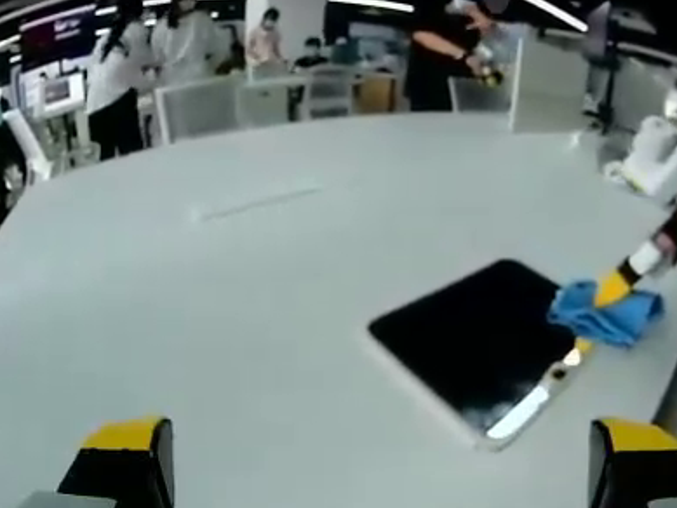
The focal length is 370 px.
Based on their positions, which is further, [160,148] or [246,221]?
[160,148]

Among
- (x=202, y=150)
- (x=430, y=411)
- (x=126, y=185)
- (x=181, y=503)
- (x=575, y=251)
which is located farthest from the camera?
(x=202, y=150)

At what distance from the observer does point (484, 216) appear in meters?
0.55

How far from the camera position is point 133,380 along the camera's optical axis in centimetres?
27.6

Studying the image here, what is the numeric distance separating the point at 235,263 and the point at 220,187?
29.4cm

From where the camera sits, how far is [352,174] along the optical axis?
0.72 metres

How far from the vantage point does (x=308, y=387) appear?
0.918 feet

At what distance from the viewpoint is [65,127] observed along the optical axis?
1.84 meters

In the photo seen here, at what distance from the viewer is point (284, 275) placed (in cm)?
41.6

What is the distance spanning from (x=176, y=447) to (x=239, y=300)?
7.05 inches

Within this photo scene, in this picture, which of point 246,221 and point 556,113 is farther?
point 556,113

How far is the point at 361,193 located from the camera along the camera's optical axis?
627mm

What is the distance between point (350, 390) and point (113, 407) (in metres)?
0.20

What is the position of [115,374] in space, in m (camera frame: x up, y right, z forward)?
(-0.107, -0.204, 0.278)

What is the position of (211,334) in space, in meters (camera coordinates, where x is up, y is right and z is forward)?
(-0.076, -0.121, 0.330)

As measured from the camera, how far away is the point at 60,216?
1.944 ft

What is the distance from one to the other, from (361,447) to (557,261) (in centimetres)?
36.7

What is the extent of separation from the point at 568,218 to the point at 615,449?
0.60 m

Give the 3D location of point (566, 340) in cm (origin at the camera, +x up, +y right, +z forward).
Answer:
(-8.4, 21.9, 30.2)

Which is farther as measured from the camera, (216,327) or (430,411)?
(216,327)

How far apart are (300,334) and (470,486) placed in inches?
7.77

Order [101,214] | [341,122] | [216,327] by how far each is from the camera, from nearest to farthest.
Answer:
[216,327], [101,214], [341,122]

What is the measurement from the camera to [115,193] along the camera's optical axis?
67.6 centimetres
